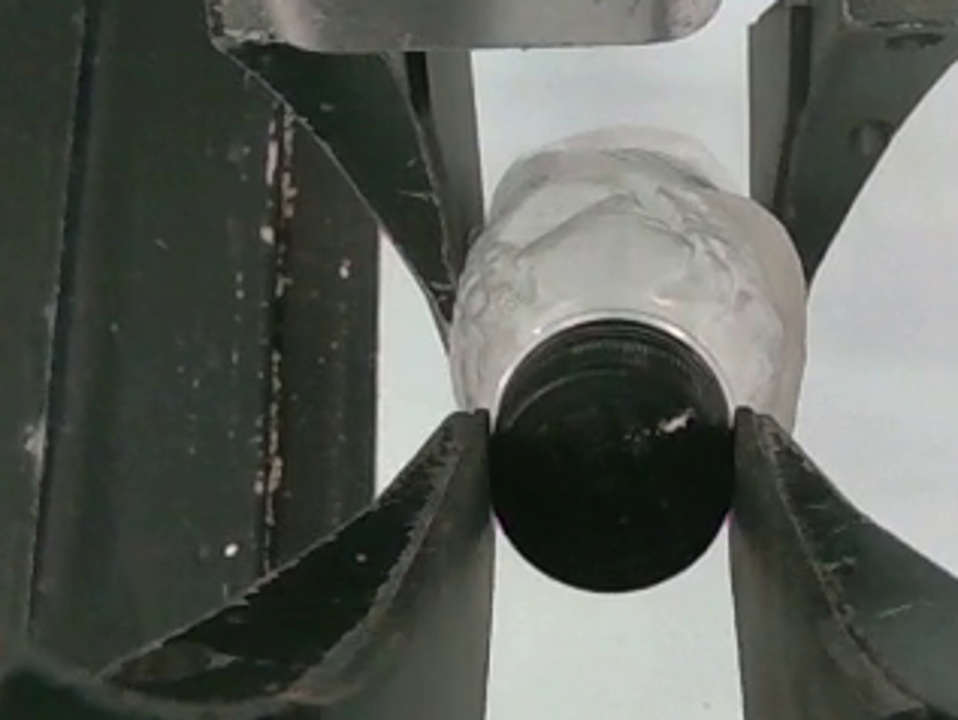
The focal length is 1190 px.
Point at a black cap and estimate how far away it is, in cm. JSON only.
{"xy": [614, 422], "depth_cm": 14.3}
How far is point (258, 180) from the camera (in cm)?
37.2
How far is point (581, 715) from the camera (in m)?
0.352
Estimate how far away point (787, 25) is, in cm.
19.0
